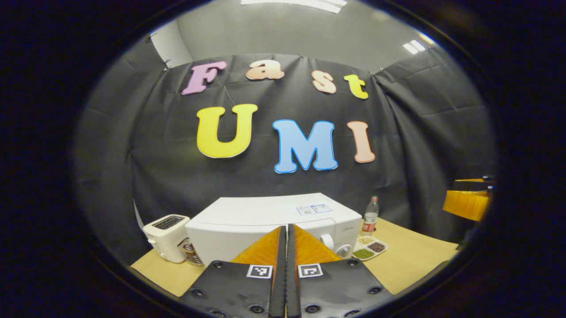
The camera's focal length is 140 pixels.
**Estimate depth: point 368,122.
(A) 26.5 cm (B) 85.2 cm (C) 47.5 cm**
(B) 85.2 cm

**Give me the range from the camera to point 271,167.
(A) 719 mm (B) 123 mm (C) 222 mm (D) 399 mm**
(A) 719 mm

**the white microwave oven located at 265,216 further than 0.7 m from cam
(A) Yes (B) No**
(B) No

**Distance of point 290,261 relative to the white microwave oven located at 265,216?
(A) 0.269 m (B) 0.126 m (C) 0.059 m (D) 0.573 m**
(A) 0.269 m

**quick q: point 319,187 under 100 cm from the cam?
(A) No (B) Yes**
(B) Yes

